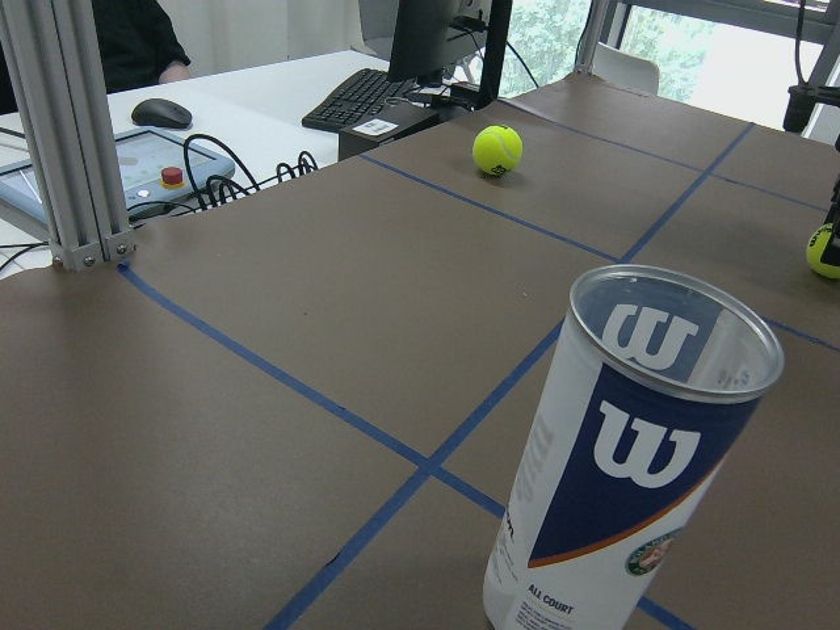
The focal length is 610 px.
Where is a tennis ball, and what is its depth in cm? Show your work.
Position in the image: (496, 147)
Edge pixels: (497, 125), (497, 175)
Apparent span = 175 − 125 = 50 px
Physical span ≈ 6.6 cm
Distance from the camera = focal length × physical span ÷ apparent span = 610 × 6.6 ÷ 50 = 80.5 cm
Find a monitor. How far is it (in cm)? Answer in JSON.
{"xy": [436, 32], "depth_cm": 113.1}
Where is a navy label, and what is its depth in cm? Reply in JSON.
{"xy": [649, 445], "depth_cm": 21.3}
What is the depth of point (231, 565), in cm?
35.1
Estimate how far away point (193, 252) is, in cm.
61.0
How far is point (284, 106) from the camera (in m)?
1.298
